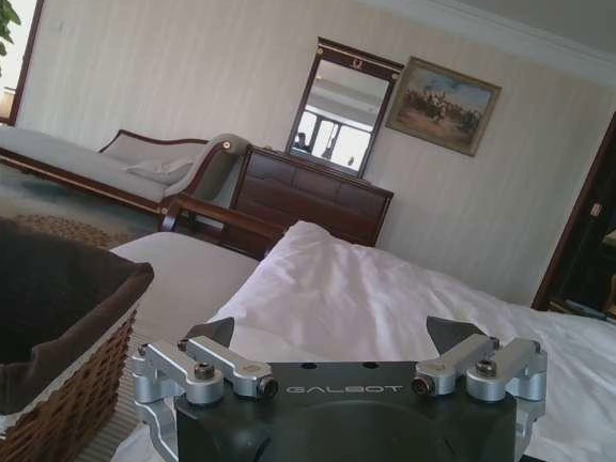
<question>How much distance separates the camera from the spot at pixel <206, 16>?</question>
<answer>Its depth is about 3.445 meters.</answer>
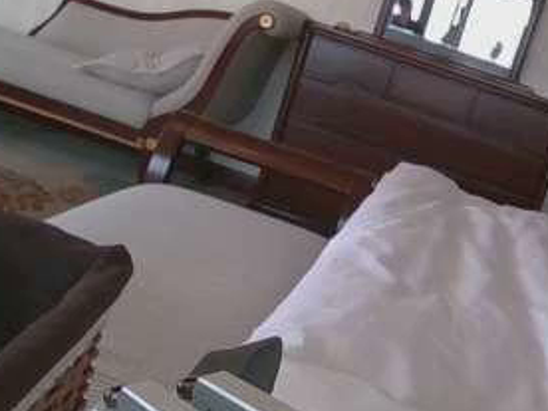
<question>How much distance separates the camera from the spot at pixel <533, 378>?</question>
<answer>Its depth is about 0.703 meters.</answer>
